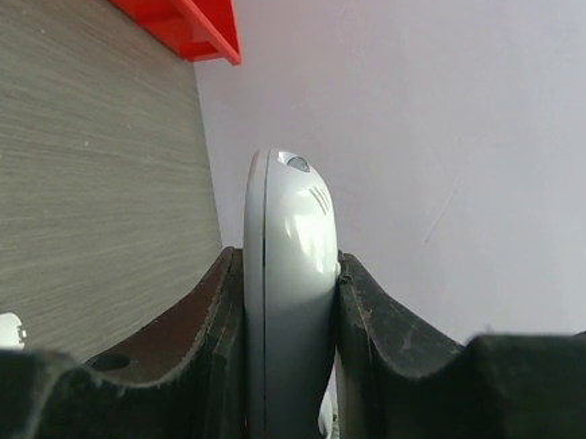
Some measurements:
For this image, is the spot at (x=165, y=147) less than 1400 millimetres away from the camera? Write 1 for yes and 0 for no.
1
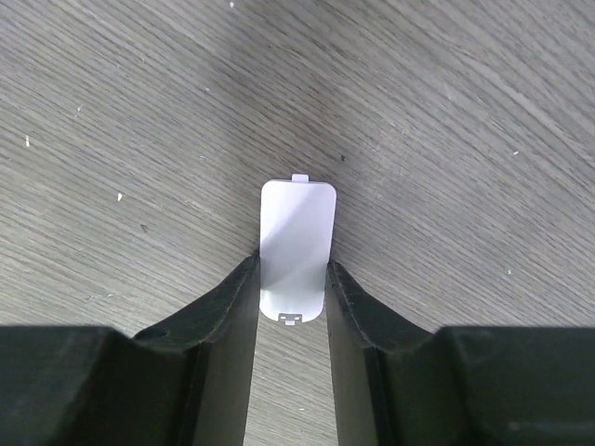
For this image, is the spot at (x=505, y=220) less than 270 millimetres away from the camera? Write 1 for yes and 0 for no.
1
